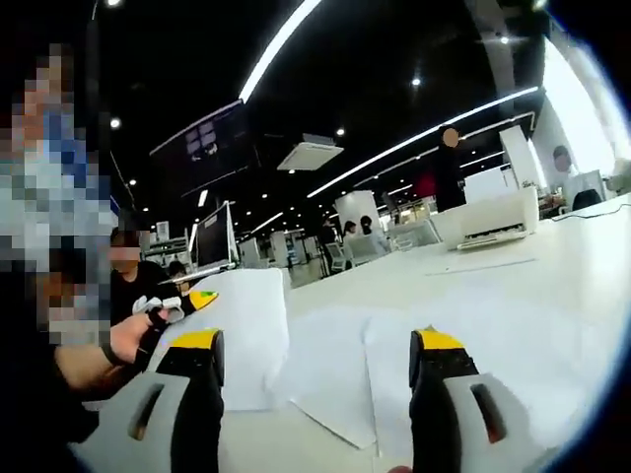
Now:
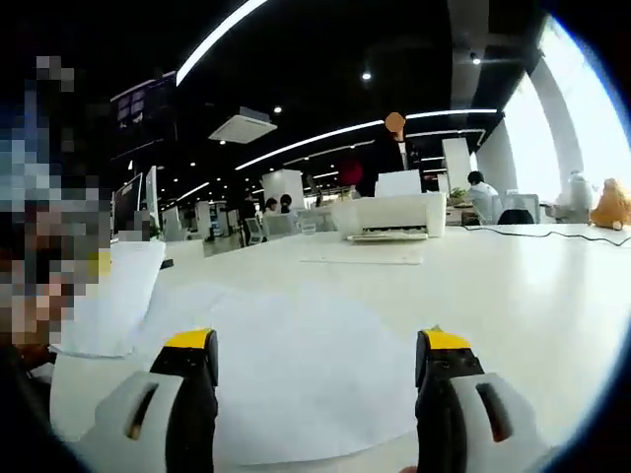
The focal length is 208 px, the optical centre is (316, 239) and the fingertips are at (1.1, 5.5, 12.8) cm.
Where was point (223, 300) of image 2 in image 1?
[372, 322]
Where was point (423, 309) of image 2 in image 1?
[560, 303]
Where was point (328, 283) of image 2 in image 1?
[464, 290]
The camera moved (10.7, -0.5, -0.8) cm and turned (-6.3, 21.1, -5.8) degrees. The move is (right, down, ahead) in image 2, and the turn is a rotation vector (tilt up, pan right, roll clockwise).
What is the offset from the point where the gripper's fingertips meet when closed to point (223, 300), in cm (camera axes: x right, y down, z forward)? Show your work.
Same point in image 1: (372, 322)
Lens distortion: too large to triangulate
Estimated depth: about 30.4 cm
Right of the camera: about -15.1 cm
Down from the camera: about 9.8 cm
Offset = (right, down, depth) - fingertips = (-15.1, 9.8, 30.4) - (1.1, 5.5, 12.8) = (-16.2, 4.3, 17.6) cm
Would the fingertips close on that exact spot? no
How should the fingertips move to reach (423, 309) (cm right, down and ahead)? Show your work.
Same point in image 1: (560, 303)
Lens distortion: too large to triangulate
Estimated depth: about 20.3 cm
Right of the camera: about 12.1 cm
Down from the camera: about 8.0 cm
Offset = (right, down, depth) - fingertips = (12.1, 8.0, 20.3) - (1.1, 5.5, 12.8) = (11.0, 2.5, 7.5) cm
Would the fingertips close on that exact spot? no
